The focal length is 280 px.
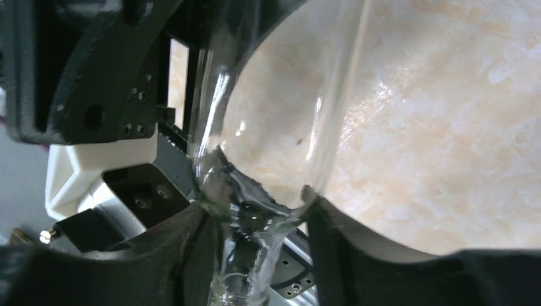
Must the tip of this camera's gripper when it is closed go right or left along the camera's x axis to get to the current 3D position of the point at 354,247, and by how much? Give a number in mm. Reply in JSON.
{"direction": "right", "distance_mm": 26}

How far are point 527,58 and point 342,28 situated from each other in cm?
13.8

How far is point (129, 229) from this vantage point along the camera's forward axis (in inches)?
4.67

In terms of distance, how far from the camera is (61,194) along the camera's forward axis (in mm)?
115

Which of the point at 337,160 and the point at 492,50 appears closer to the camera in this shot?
the point at 492,50

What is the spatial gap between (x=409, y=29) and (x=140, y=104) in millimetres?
207

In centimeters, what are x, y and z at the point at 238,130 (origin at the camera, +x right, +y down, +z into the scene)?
(-3.5, -2.6, 29.6)

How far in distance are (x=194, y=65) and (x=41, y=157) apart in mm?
392

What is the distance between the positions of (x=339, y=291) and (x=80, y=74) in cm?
8.4

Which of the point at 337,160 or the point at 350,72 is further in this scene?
the point at 337,160

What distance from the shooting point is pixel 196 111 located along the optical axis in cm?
15.2

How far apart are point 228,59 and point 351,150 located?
17.2 cm

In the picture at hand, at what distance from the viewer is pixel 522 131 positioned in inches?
8.85

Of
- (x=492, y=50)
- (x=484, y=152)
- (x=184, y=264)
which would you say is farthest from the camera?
(x=484, y=152)

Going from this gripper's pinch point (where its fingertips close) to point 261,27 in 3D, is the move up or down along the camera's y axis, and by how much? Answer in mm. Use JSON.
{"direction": "up", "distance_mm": 84}

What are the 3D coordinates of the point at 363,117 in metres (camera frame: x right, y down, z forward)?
(0.086, -0.035, 0.256)

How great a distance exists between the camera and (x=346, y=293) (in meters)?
0.06

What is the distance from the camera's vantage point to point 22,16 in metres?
0.07

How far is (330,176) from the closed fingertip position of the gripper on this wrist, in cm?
15.8

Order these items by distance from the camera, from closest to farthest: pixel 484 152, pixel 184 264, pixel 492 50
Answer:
pixel 184 264 < pixel 492 50 < pixel 484 152

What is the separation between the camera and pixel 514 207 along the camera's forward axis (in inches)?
9.98

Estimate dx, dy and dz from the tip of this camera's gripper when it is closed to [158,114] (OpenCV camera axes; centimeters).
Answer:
(-5.1, -4.0, -1.5)

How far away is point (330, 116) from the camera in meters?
0.26

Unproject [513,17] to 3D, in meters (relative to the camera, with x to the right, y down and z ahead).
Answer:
(0.174, -0.098, 0.195)

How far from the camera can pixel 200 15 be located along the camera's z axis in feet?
0.45

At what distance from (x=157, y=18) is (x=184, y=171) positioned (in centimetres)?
28.1
